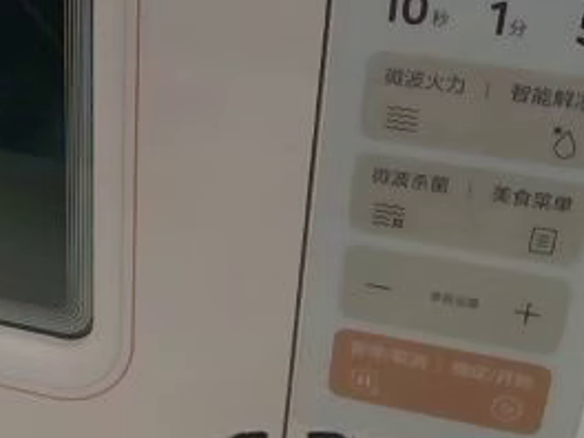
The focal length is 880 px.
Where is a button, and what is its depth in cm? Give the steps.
Pixel: (454, 299)
Opposite edges: (343, 281), (566, 319)
Span in pixels = √((566 − 343)² + (319 − 281)²) = 226 px
Physical span ≈ 5.8 cm
Depth = focal length × physical span / span in pixels = 880 × 5.8 / 226 = 22.6 cm
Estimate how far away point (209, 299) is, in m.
0.252
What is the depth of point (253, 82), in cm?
22.4
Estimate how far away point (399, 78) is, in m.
0.213
